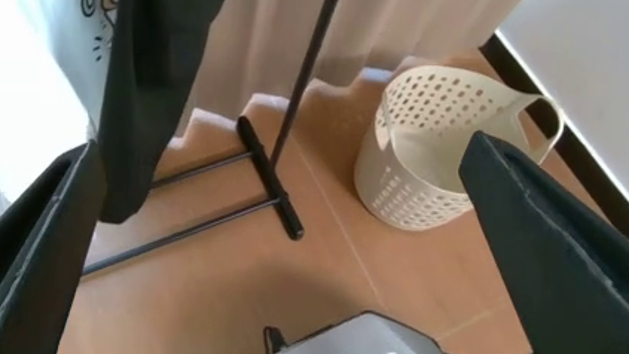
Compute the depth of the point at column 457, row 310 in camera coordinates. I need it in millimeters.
approx. 1368 mm
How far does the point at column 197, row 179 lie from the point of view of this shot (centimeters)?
approx. 136.6 cm
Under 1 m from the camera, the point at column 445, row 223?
no
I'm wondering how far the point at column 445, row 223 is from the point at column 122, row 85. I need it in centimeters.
approx. 120.4 cm
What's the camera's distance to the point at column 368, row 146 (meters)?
approx. 1.278 m
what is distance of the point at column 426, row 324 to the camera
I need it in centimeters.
approx. 132.9 cm
